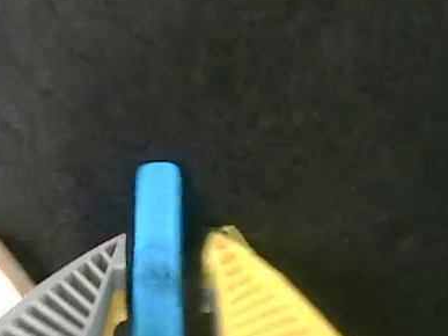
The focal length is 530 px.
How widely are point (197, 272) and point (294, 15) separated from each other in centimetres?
5.7

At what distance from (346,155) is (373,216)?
0.57 inches

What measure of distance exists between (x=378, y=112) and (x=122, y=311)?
67mm

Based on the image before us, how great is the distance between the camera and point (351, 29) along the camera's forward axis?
0.356 ft

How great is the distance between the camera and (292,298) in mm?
100

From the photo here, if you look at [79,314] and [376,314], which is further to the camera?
[376,314]

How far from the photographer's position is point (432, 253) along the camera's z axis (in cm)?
12.1

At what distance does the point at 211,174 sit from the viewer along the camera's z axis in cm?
11.1

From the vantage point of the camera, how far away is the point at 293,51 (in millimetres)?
108

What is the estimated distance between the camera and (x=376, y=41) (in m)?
0.110

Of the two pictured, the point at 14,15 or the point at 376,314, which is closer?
the point at 14,15

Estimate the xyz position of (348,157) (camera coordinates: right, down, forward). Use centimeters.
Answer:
(2.6, -0.2, 11.4)

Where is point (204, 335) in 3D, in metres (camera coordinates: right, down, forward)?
(-0.004, 0.037, 0.118)

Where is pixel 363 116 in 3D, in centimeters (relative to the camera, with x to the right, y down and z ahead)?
(2.8, -1.1, 11.2)

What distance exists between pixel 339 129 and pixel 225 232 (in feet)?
0.105

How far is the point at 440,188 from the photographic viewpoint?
118 mm

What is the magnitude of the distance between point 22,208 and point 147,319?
35 mm

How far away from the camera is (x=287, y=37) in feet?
0.351

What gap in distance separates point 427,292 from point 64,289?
0.079m

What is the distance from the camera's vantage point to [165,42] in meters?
0.104
